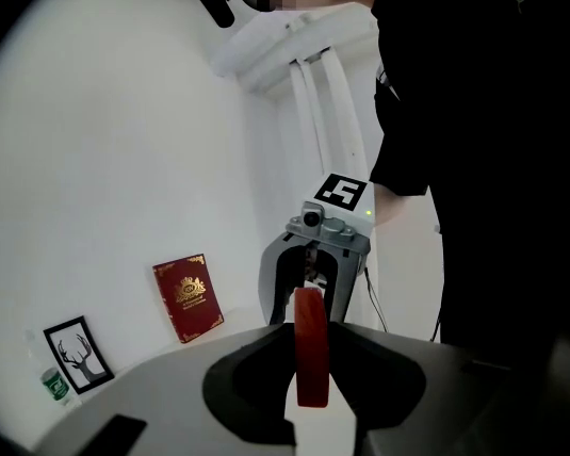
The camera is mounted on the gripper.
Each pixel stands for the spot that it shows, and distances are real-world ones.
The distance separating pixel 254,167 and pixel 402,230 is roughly eighty-one centimetres.
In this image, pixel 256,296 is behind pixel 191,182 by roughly sixteen centimetres.
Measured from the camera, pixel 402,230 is sixty-four centimetres away.
